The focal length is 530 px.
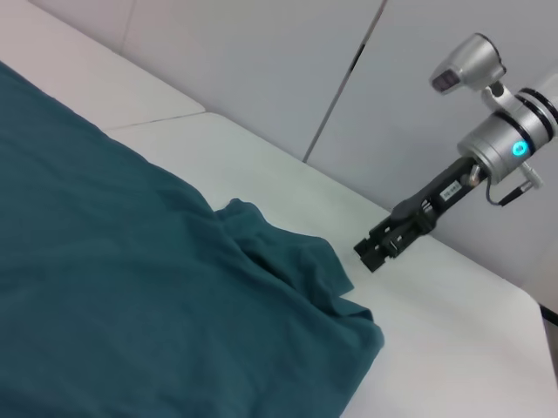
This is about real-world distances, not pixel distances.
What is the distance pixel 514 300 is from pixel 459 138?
0.230m

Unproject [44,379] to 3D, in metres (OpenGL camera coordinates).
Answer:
(-0.128, -0.094, -0.301)

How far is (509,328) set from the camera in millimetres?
630

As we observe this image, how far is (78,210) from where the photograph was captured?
1.506 ft

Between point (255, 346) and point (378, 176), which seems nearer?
point (255, 346)

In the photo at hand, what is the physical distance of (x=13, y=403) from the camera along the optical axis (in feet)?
0.919

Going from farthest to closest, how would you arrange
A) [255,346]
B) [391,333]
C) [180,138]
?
1. [180,138]
2. [391,333]
3. [255,346]

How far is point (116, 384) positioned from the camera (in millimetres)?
320

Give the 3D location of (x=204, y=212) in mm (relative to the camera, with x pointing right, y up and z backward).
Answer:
(-68, 0, -524)

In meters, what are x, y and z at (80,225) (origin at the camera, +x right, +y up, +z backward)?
(-0.159, -0.011, -0.442)

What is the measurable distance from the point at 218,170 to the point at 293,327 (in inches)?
11.29

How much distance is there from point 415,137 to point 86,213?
1.570ft

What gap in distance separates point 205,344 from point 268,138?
517 millimetres

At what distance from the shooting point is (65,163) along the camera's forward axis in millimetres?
519

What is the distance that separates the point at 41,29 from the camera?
0.848 m

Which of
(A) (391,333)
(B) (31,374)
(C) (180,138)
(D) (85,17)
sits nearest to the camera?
(B) (31,374)

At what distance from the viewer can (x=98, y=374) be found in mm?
320

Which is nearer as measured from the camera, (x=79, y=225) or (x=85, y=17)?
(x=79, y=225)

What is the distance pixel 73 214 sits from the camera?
45.1 cm

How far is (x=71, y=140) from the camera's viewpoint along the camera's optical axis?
56.3 centimetres

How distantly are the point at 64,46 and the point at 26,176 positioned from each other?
43.2 centimetres

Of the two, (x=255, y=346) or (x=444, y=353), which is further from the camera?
(x=444, y=353)
